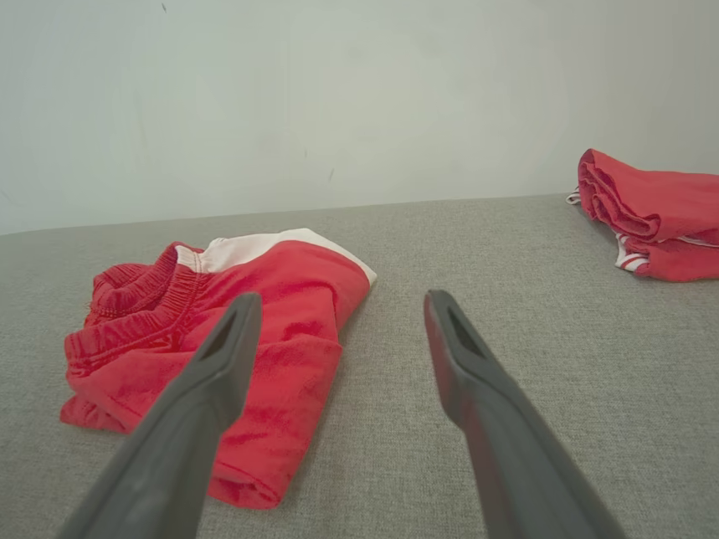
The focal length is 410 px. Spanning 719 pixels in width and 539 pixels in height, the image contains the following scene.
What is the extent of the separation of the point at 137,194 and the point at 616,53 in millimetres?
757

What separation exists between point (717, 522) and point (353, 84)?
23.58 inches

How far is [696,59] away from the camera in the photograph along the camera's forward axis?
1.770ft

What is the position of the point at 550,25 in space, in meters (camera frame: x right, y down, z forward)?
(0.247, -0.316, 0.545)

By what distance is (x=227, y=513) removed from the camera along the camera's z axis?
18.6 centimetres

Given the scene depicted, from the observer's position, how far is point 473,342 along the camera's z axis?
3.71 inches

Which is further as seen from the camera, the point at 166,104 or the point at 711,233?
the point at 166,104

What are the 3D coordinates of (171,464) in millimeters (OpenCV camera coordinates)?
(-30, 31, 63)

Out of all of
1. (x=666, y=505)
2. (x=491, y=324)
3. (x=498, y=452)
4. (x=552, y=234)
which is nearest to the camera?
(x=498, y=452)

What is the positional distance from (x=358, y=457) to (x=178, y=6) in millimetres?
647

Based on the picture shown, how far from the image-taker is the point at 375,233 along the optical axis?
0.41 meters

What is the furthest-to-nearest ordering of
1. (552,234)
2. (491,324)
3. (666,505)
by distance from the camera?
(552,234) > (491,324) > (666,505)

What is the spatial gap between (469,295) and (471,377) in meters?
0.22

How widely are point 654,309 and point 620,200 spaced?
12.0 cm

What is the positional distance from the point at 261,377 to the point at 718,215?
329 mm

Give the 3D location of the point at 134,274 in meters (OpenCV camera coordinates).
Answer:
(-0.157, 0.004, 0.285)

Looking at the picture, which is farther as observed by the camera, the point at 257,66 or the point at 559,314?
the point at 257,66

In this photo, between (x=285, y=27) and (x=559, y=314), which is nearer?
(x=559, y=314)

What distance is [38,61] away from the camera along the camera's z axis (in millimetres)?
634

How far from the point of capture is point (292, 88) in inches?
24.19

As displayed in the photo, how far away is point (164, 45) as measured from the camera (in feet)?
1.99

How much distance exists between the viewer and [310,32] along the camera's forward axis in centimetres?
58.0

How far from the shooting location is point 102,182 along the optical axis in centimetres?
71.2
